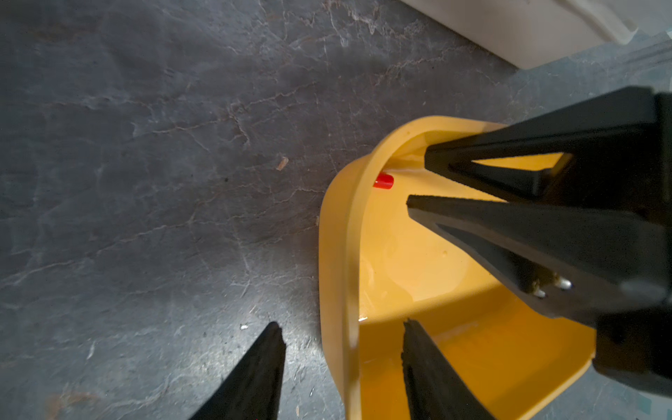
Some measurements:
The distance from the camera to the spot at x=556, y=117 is 9.5cm.
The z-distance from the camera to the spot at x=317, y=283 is 15.1cm.
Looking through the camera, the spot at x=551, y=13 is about 15.8cm away.
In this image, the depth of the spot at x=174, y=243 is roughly 11.7cm.
